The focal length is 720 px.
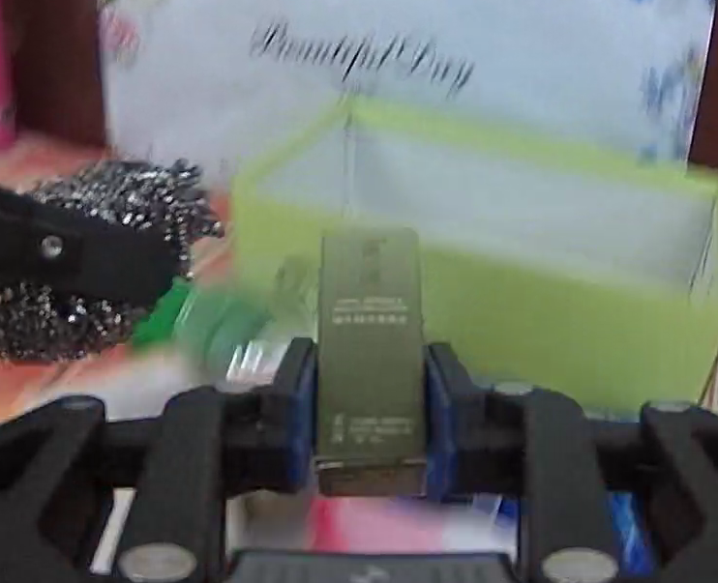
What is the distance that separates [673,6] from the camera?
39.2 cm

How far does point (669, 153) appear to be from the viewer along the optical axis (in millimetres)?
439

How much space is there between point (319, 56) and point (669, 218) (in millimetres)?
273

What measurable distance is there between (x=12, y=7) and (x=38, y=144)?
0.141 m

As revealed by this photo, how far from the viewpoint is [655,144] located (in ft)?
1.443

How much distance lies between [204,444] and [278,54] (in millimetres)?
473

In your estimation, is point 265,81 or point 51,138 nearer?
point 265,81

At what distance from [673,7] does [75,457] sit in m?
0.434

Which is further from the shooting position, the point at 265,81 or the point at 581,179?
the point at 265,81

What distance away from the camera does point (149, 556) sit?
63 mm

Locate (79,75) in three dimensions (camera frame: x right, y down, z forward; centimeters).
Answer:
(-25.9, -19.2, 60.5)

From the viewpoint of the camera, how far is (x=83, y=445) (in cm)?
8.3

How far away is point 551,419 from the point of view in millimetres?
93

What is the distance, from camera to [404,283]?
0.147 metres

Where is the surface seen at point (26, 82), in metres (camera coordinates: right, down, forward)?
(-0.334, -0.199, 0.642)

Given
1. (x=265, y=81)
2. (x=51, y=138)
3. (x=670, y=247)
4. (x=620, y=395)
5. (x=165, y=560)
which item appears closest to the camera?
(x=165, y=560)

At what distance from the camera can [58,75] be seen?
616 millimetres
